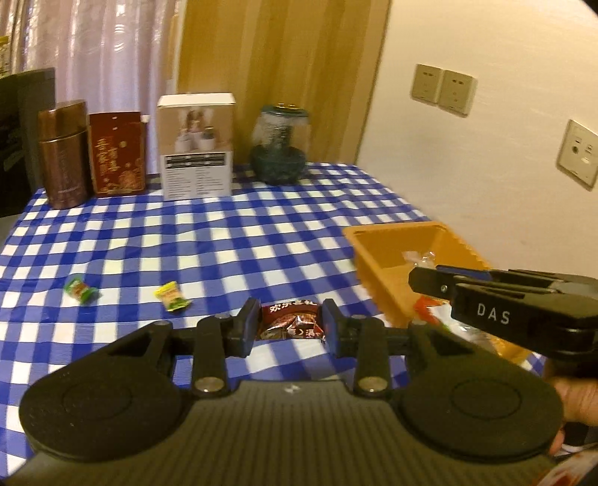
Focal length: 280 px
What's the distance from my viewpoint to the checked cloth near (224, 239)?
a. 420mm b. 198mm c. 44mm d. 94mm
a. 420mm
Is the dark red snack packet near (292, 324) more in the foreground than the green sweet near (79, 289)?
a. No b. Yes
b. Yes
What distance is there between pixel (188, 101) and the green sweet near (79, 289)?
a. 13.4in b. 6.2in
a. 13.4in
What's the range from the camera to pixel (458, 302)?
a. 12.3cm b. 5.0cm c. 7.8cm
a. 12.3cm
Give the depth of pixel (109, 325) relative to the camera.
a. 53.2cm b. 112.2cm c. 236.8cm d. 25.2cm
d. 25.2cm
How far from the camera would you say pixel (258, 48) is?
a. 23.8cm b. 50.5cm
b. 50.5cm
